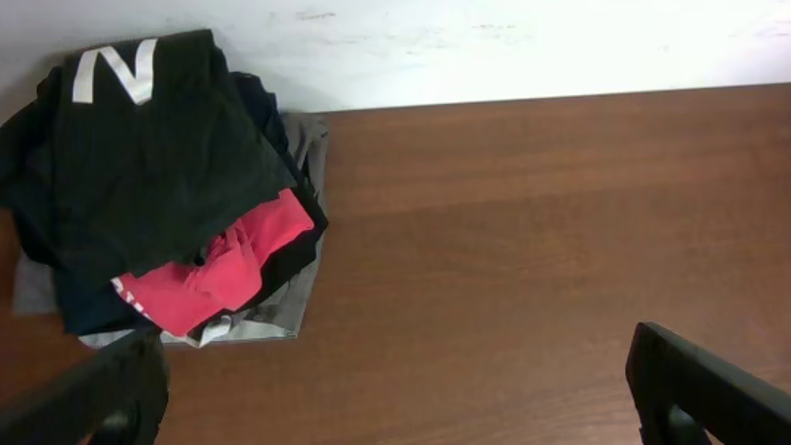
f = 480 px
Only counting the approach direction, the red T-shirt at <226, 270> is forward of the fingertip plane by 251 mm.
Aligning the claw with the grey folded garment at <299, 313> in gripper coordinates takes 106 mm to the left and 270 mm down.
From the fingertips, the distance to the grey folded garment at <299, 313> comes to 427 mm.
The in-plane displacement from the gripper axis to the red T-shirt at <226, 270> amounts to 145 mm to the left and 167 mm down.
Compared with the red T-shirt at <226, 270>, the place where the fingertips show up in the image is lower.
